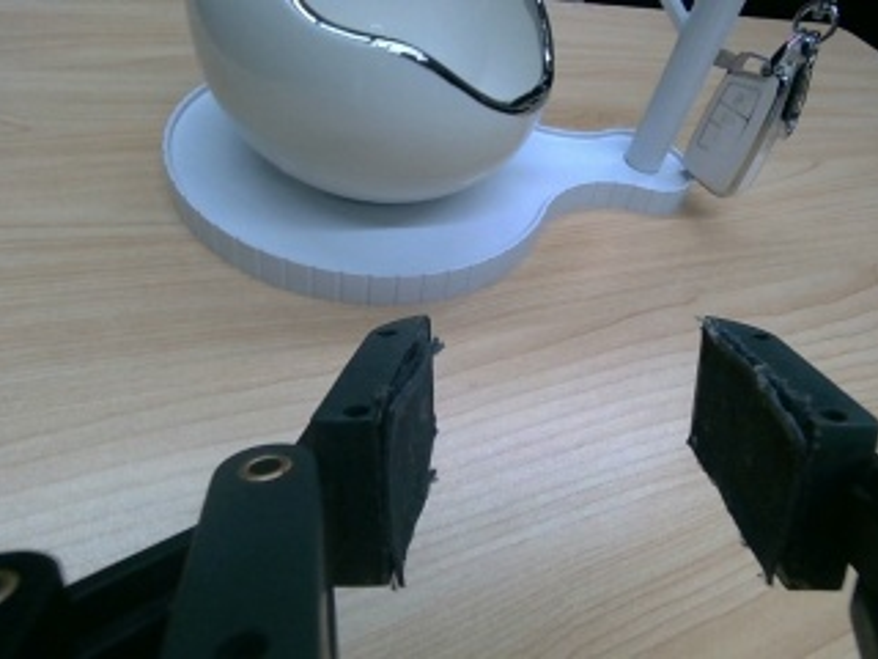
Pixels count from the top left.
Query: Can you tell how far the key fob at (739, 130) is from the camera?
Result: 0.285 m.
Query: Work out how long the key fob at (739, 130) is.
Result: 0.059 m.
